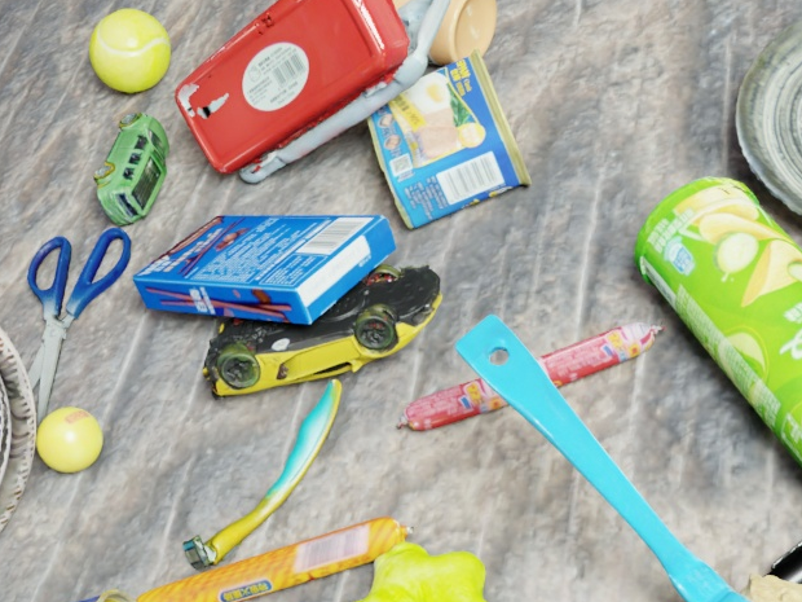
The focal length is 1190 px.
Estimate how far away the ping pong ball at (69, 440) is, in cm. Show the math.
Edge pixels: (35, 439), (104, 439)
Physical size parallel to the image plane ≈ 4.2 cm
Size in pixels = 104 - 35 = 69 px
Depth = focal length × physical size / size in pixels = 1190 × 4.2 / 69 = 72.4 cm
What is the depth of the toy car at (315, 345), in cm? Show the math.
Edge pixels: (203, 374), (440, 291)
Physical size parallel to the image plane ≈ 14.9 cm
Size in pixels = √((440 - 203)² + (374 - 291)²) = 251 px
Depth = focal length × physical size / size in pixels = 1190 × 14.9 / 251 = 70.6 cm
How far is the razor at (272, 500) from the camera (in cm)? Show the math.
Edge pixels: (342, 391), (188, 560)
Physical size parallel to the image plane ≈ 12.9 cm
Size in pixels = √((342 - 188)² + (560 - 391)²) = 229 px
Depth = focal length × physical size / size in pixels = 1190 × 12.9 / 229 = 67.0 cm
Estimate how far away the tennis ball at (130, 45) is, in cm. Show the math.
Edge pixels: (129, 8), (129, 93)
Physical size parallel to the image plane ≈ 6.9 cm
Size in pixels = 93 - 8 = 85 px
Depth = focal length × physical size / size in pixels = 1190 × 6.9 / 85 = 96.6 cm
